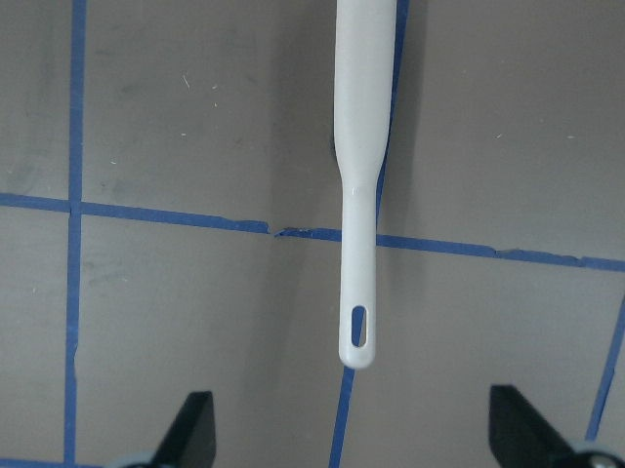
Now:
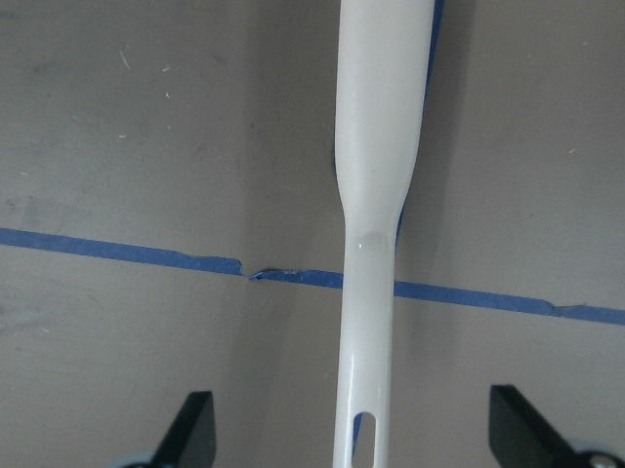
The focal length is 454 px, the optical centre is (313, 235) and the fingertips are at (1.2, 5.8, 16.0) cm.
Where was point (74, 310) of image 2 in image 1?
[146, 264]
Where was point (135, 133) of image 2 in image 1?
[193, 132]
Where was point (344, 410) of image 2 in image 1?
[345, 307]
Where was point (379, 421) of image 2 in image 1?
[369, 312]
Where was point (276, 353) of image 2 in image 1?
[294, 292]
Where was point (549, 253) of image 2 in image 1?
[489, 210]
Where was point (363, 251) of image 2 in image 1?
[355, 199]
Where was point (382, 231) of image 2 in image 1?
[367, 186]
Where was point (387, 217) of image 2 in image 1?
[370, 177]
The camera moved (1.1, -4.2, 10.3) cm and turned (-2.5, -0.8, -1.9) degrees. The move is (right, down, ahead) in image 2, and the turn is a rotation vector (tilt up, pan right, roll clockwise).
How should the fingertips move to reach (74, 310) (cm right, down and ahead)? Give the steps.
Same point in image 1: (146, 264)
Lens distortion: small
With the camera's turn undone = (146, 264) rotated by (2.5, 0.8, 1.9) degrees = (153, 239)
Shift in x = 153 - 74 = 79 px
Pixels from centre = 153 - 313 = -160 px
Depth = (focal length * move right - pixels from centre * move ahead) / shift = (454 * 1.1 - (-160) * 10.3) / 79 = (499.4 - (-1648)) / 79 = 2147.4 / 79 = 27.2 cm
Right of the camera = (x - centre x) * depth / focal length = (74 - 313) * 27.2 / 454 = -14.3 cm
Down from the camera = (y - centre y) * depth / focal length = (310 - 235) * 27.2 / 454 = 4.5 cm
From the fingertips = (right, down, depth) - fingertips = (-14.3, 4.5, 27.2) - (1.2, 5.8, 16.0) = (-15.5, -1.3, 11.2) cm
If I closed now, would that point be between the fingertips? no
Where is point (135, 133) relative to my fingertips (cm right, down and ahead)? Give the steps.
Same point in image 1: (193, 132)
Lens distortion: small
With the camera's turn undone = (193, 132) rotated by (2.5, 0.8, 1.9) degrees = (202, 107)
Shift in x = 202 - 135 = 67 px
Pixels from centre = 202 - 313 = -111 px
Depth = (focal length * move right - pixels from centre * move ahead) / shift = (454 * 1.1 - (-111) * 10.3) / 67 = (499.4 - (-1143.3)) / 67 = 1642.7 / 67 = 24.5 cm
Right of the camera = (x - centre x) * depth / focal length = (135 - 313) * 24.5 / 454 = -9.6 cm
Down from the camera = (y - centre y) * depth / focal length = (133 - 235) * 24.5 / 454 = -5.5 cm
From the fingertips = (right, down, depth) - fingertips = (-9.6, -5.5, 24.5) - (1.2, 5.8, 16.0) = (-10.8, -11.3, 8.5) cm
If I closed now, would that point be between the fingertips? no
